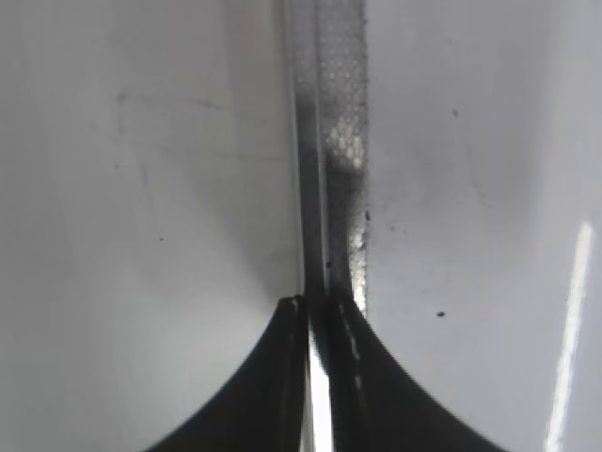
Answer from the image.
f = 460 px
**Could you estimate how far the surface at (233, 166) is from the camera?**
10.7 centimeters

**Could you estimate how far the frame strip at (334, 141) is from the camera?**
10.2 centimeters

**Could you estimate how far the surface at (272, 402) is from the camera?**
7.4 centimeters

